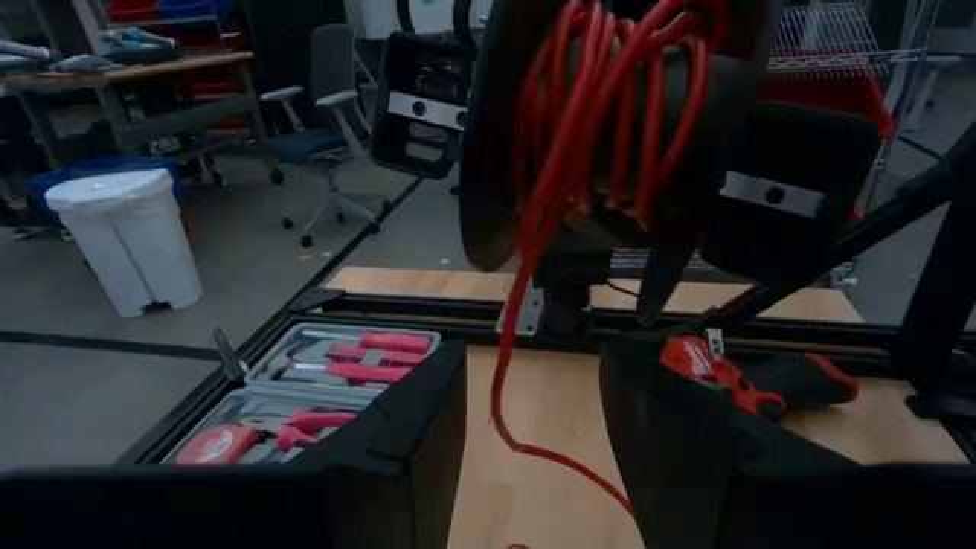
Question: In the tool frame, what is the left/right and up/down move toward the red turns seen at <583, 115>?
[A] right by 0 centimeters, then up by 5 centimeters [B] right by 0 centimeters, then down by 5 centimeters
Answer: A

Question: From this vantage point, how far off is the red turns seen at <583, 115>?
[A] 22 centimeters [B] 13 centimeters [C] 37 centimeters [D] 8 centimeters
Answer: D

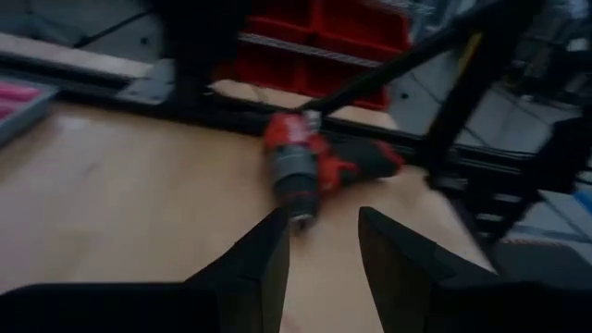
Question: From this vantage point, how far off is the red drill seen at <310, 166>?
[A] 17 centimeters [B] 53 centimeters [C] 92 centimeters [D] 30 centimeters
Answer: D

